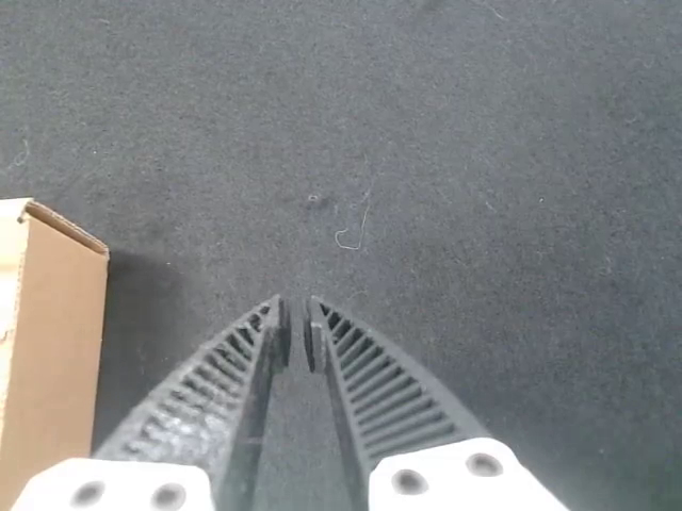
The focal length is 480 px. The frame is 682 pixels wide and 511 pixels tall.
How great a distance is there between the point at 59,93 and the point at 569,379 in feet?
0.819

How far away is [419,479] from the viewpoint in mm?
77

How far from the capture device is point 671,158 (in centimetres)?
18.1

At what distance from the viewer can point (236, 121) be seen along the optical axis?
212 millimetres

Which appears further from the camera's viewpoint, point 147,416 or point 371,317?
point 371,317

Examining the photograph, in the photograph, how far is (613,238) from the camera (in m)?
0.175

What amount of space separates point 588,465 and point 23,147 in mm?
261

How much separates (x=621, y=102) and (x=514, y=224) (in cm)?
6.7

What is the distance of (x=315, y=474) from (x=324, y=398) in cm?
2.5

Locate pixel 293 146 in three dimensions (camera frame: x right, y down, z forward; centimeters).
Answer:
(-1.8, -4.3, 20.5)

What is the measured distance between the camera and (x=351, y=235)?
0.189 meters

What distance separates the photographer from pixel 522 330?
0.560 feet

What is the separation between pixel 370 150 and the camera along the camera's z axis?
7.85 inches

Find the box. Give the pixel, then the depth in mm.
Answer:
(48, 319), 154 mm

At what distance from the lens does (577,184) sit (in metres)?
0.184

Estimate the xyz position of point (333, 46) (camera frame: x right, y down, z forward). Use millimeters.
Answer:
(-1, -91, 218)

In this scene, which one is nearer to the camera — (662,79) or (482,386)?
(482,386)

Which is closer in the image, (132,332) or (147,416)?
(147,416)
